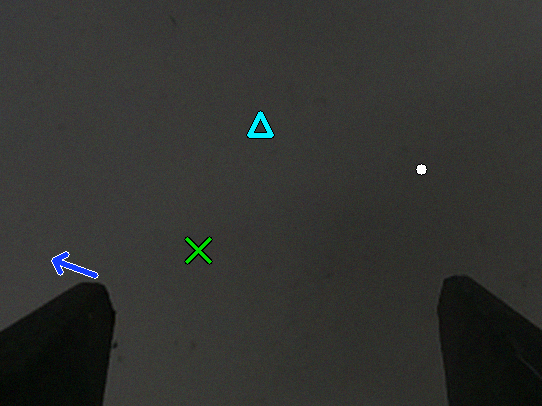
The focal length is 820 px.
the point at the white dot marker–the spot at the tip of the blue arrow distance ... 14.4 cm
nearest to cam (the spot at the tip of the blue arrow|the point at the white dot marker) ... the point at the white dot marker
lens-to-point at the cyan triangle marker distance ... 26.7 cm
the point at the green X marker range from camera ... 28.8 cm
